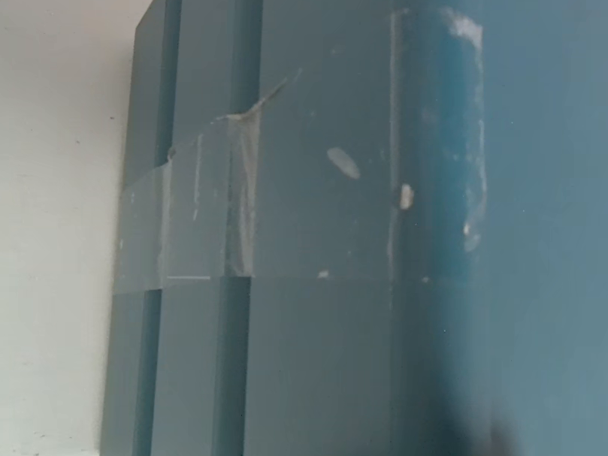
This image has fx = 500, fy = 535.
Q: How far apart are pixel (302, 14) and pixel (91, 35) in real space, point to point in centimetres?
A: Looks like 19.3 centimetres.
Q: Determine whether pixel (563, 251) is located at a distance greater than 5.8 centimetres from the camera.
A: Yes
Q: Looking at this photo, is pixel (302, 14) or pixel (91, 35) farther from where the picture was taken?
A: Probably pixel (91, 35).
Q: What's the distance from my viewpoint to pixel (22, 205) in centimetres?
A: It's roughly 25.8 centimetres from the lens.
Q: Pixel (285, 161) and pixel (124, 159): which of them is farther from the lens?
A: The more distant is pixel (124, 159).
Q: From the camera, how far is pixel (146, 315) in centimetres?
A: Somewhere near 21.3 centimetres.
